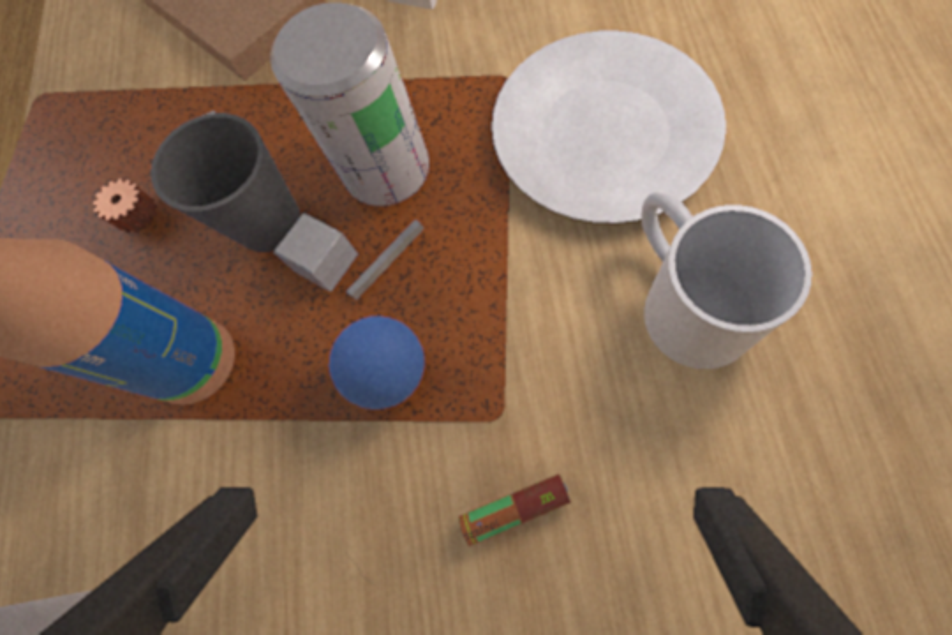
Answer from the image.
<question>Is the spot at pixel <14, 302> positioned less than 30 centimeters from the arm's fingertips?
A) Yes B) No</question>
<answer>A) Yes</answer>
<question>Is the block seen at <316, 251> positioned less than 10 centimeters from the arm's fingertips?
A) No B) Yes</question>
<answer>A) No</answer>
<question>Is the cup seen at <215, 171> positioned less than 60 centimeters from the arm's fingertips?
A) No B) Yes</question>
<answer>B) Yes</answer>
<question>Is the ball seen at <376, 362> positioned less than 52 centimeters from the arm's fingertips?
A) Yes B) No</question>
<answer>A) Yes</answer>
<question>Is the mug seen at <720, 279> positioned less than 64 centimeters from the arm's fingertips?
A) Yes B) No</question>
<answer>A) Yes</answer>
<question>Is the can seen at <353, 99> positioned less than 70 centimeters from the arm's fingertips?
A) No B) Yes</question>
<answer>B) Yes</answer>
